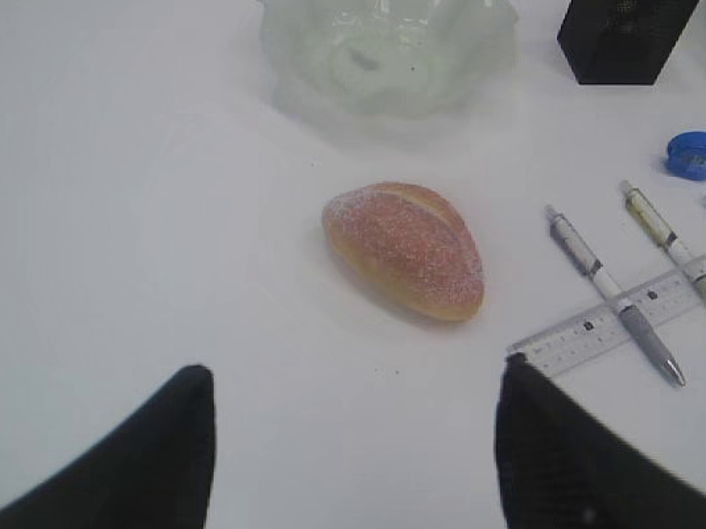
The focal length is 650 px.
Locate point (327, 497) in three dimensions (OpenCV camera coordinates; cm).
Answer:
(-1.3, 12.1, 34.4)

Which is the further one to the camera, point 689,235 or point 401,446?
point 689,235

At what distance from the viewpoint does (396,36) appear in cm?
58.6

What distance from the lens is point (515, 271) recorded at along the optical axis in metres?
0.44

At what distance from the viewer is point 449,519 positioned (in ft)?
1.12

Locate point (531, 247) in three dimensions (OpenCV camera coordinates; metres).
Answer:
(0.124, -0.012, 0.454)

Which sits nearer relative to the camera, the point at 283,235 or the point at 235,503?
the point at 235,503

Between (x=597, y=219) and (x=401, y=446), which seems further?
(x=597, y=219)

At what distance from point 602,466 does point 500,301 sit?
0.35 meters

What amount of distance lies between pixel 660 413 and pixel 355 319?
186mm

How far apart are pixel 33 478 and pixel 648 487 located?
13.22 inches

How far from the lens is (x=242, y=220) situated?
0.45 meters

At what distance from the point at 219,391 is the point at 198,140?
0.21 m

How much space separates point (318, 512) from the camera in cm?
33.9

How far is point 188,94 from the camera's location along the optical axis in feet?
1.70

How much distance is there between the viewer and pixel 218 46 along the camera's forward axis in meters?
0.56

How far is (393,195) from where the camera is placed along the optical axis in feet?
1.29
